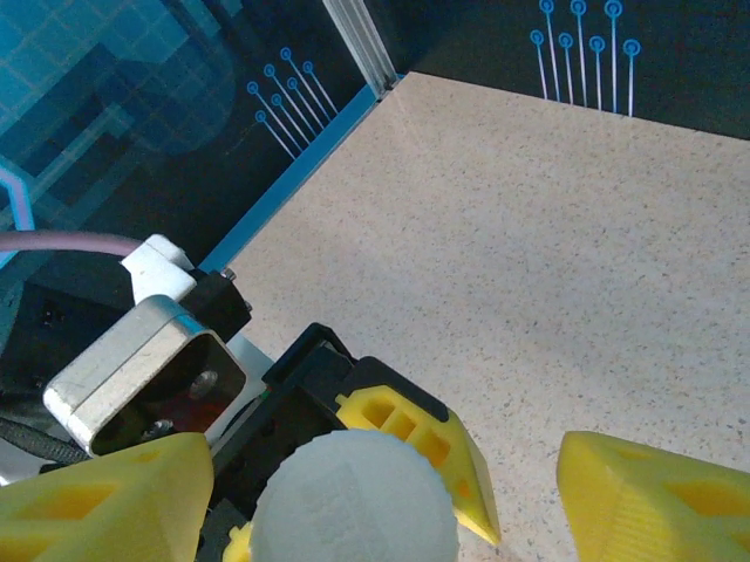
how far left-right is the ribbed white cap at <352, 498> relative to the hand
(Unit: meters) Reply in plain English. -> Around 0.006 metres left.
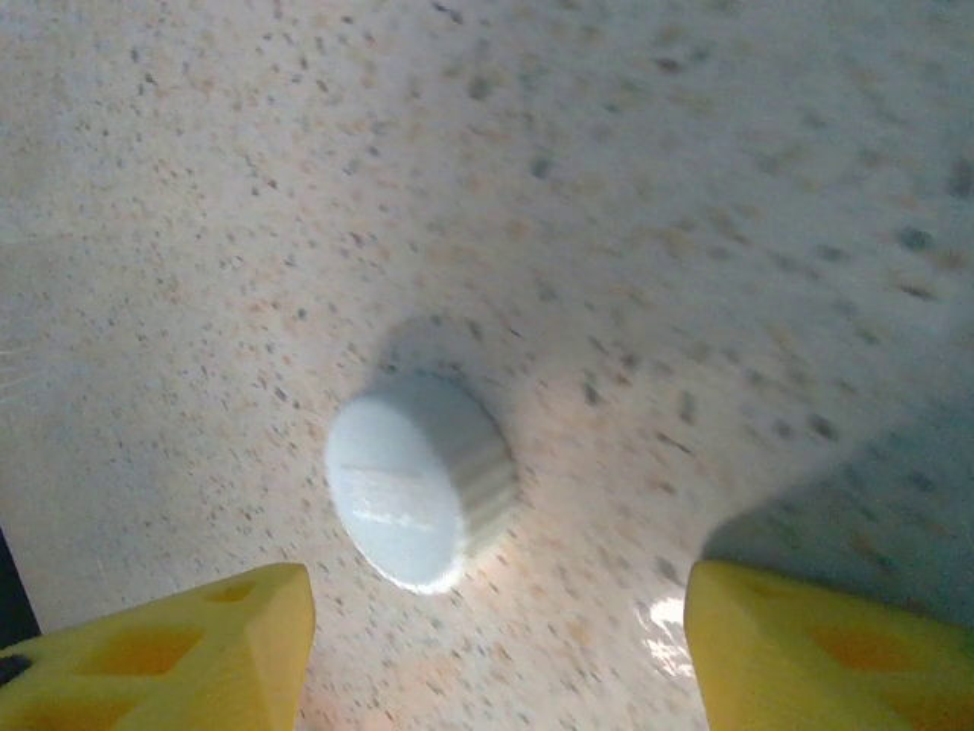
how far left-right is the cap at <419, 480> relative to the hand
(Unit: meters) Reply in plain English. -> Around 0.014 metres left.
